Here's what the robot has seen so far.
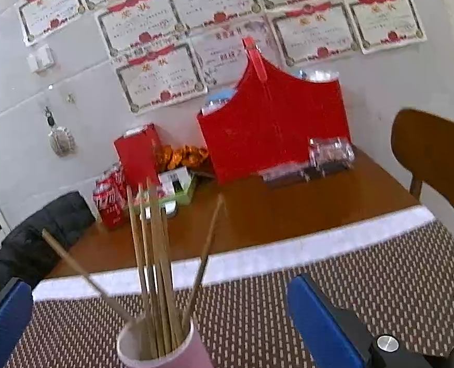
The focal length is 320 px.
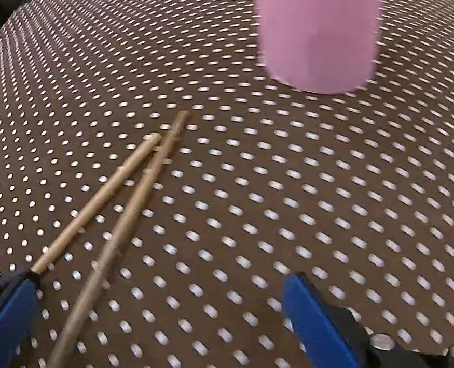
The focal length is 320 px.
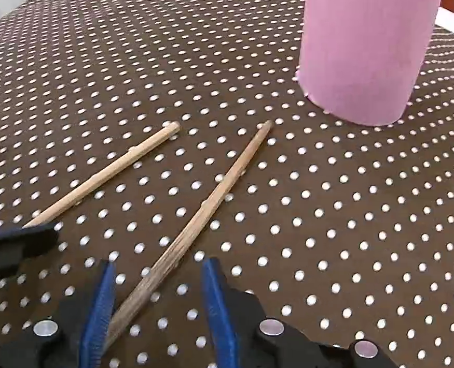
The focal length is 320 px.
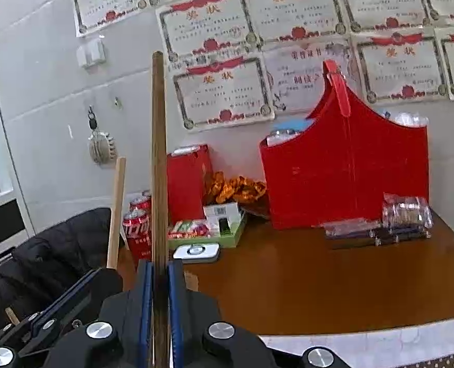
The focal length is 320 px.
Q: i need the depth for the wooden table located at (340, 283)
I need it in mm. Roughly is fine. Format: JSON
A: {"result_mm": 509}
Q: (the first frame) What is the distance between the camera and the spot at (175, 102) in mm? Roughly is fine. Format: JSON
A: {"result_mm": 1045}
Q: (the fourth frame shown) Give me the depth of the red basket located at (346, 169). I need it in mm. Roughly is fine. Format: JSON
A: {"result_mm": 686}
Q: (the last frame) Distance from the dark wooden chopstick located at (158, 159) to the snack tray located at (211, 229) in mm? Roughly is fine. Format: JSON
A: {"result_mm": 646}
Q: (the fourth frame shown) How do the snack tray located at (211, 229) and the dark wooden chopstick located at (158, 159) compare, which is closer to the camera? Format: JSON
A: {"result": "dark wooden chopstick"}
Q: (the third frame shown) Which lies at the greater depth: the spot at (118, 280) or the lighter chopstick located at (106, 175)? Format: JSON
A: {"result": "lighter chopstick located at (106, 175)"}
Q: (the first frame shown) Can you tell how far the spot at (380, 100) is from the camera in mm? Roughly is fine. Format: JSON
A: {"result_mm": 1002}
